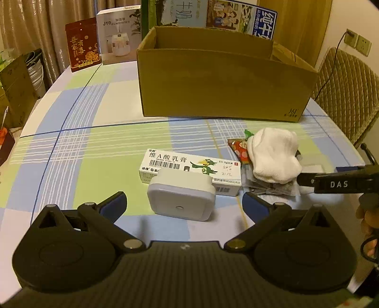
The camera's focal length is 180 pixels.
(1) How far apart are pixel (81, 141) and the open cardboard box near (225, 78) in real space, point to point?
[A] 42cm
[B] 26cm
Solution: [B]
(2) Which object has the greater depth, the red packet near (81, 47) or the white plug adapter near (180, 199)?
[A] the white plug adapter
[B] the red packet
Solution: [B]
(3) Does the white sock near (274, 155) fall at a range of less than 30cm from the camera?
[A] No
[B] Yes
Solution: [B]
(4) Give me the depth of pixel (138, 130).
[A] 30cm
[B] 104cm
[C] 56cm
Solution: [A]
(5) Is pixel (315, 110) nearer the camera than the open cardboard box near (225, 78), or is it the reverse?
[A] the open cardboard box near (225, 78)
[B] pixel (315, 110)
Solution: [A]
